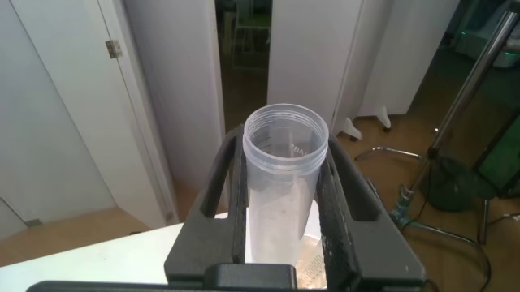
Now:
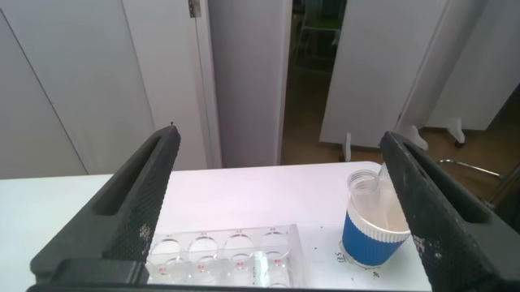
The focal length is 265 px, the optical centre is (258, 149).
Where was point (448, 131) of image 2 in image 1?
[377, 118]
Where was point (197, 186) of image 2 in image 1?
[139, 254]
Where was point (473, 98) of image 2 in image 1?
[393, 87]
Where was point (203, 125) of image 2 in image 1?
[143, 156]
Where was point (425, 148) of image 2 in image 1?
[359, 137]
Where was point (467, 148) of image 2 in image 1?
[393, 131]
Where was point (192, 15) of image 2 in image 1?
[112, 56]
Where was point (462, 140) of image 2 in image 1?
[389, 125]
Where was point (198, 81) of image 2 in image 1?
[131, 116]
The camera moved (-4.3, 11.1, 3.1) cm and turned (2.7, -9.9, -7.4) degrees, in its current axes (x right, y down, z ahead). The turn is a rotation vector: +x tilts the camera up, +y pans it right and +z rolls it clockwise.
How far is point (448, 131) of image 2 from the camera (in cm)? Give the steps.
In image 1: (377, 118)
Lens distortion: small
With the camera's turn undone = (377, 118) rotated by (-2.7, 9.9, 7.4) degrees = (439, 148)
Parallax in y = 148 - 131 = 17 px
Pixels from centre = 148 - 149 = -1 px
Depth = (focal length × move down - pixels from centre × move ahead) / parallax = (265 × 11.1 - (-1) × 3.1) / 17 = (2941.5 - (-3.1)) / 17 = 2944.6 / 17 = 173.2 cm
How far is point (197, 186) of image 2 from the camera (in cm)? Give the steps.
In image 1: (139, 254)
Lens distortion: small
With the camera's turn undone = (139, 254) rotated by (-2.7, 9.9, 7.4) degrees = (176, 249)
Parallax in y = 249 - 186 = 63 px
Pixels from centre = 249 - 149 = 100 px
Depth = (focal length × move down - pixels from centre × move ahead) / parallax = (265 × 11.1 - 100 × 3.1) / 63 = (2941.5 - 310) / 63 = 2631.5 / 63 = 41.8 cm
